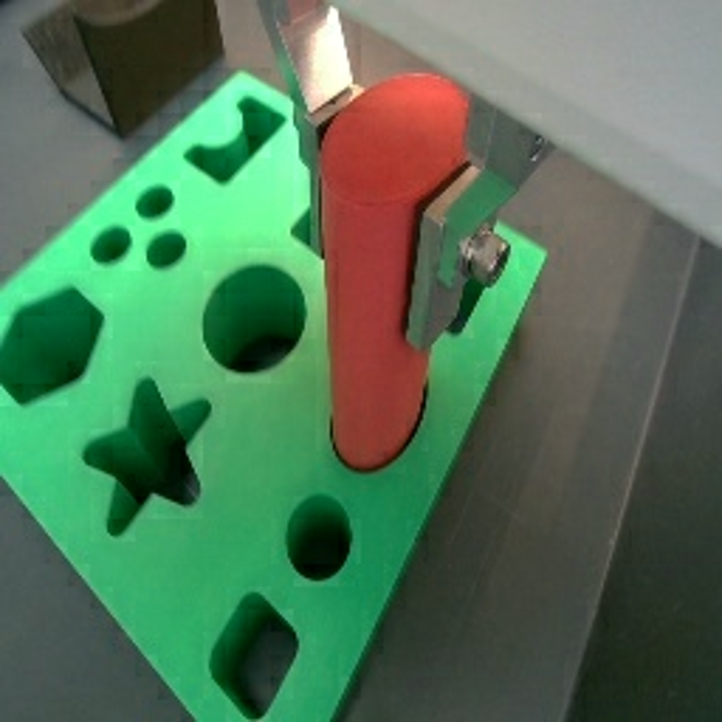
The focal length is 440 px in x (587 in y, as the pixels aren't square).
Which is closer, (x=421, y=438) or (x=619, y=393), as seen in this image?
(x=421, y=438)

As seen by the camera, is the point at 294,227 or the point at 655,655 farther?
the point at 294,227

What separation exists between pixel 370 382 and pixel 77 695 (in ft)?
0.568

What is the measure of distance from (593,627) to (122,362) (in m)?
0.244

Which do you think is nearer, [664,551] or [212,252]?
[664,551]

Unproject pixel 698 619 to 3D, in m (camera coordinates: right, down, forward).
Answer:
(0.126, 0.070, 0.159)

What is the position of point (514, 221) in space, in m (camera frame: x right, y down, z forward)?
(0.118, -0.078, 0.321)

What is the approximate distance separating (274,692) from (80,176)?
1.047 feet

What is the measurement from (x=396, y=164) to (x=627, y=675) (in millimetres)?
176

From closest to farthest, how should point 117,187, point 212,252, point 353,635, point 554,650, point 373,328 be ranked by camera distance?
point 373,328
point 353,635
point 554,650
point 212,252
point 117,187

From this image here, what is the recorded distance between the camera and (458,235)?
105 mm

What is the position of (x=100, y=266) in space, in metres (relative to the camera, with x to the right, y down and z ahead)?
(-0.136, -0.039, 0.236)

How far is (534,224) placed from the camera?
0.320 m

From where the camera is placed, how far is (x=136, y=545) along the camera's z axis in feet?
0.576

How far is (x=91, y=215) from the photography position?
0.251 meters

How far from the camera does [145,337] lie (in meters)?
0.217

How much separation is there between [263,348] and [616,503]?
8.23 inches

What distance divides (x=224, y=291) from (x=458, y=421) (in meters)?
0.132

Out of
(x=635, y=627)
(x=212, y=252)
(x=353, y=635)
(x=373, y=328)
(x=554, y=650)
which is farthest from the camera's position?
(x=212, y=252)

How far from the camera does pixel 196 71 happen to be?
39.7 cm

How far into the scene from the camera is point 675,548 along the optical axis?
7.34 inches

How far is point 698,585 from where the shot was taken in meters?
0.167

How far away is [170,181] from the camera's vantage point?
264mm
